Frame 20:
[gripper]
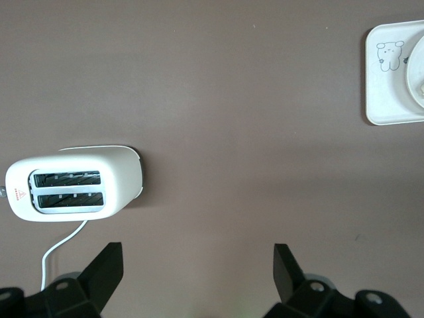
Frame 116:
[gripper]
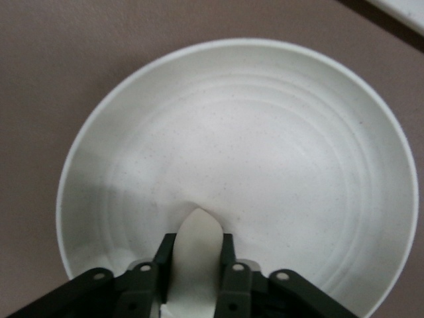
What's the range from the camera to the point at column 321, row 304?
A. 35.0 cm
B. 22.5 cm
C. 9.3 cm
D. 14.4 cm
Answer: C
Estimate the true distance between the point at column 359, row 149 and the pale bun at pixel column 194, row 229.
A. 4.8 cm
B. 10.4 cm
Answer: B
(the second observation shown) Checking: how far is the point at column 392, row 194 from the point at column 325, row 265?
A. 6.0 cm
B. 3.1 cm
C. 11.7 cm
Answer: A
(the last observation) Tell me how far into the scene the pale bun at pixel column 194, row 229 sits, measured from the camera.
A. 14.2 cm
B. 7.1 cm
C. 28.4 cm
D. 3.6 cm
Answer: A
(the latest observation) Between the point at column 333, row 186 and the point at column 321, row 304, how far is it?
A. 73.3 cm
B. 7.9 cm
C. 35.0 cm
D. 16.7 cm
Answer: B
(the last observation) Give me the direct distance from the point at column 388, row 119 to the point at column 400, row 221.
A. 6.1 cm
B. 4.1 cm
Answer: A
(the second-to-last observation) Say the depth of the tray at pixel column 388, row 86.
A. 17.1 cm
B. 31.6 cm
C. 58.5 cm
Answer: C
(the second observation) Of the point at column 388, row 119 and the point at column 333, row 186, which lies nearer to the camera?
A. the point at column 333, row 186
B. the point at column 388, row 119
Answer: B
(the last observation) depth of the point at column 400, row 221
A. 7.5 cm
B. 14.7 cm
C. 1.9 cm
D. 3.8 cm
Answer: B
